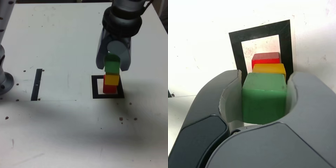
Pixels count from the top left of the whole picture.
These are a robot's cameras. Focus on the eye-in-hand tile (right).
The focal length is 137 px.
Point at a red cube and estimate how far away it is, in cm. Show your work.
Position in the image: (266, 58)
Endpoints: (251, 61), (279, 56)
Size in the image = √((279 - 251)² + (61 - 56)²) = 28 px
True size ≈ 4.2 cm
Distance = focal length · true size / size in the image = 137 · 4.2 / 28 = 20.6 cm
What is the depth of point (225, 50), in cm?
24.2
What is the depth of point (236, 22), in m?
0.218
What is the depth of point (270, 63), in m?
0.195
